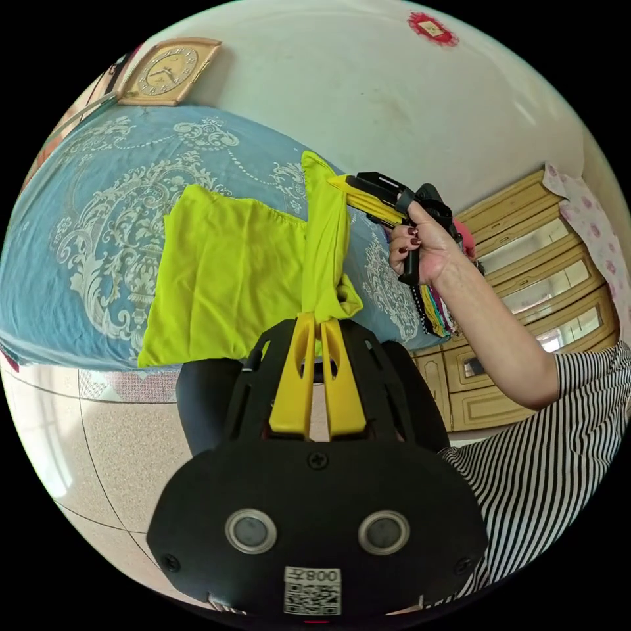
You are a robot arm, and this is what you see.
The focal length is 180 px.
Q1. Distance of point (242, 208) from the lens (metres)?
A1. about 0.485 metres

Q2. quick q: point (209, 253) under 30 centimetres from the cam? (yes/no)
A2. no

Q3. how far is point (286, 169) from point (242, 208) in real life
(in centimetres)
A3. about 61.7 centimetres

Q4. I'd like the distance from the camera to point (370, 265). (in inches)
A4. about 40.0 inches

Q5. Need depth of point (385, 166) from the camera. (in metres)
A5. about 1.378 metres

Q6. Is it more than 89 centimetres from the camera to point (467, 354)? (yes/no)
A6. yes

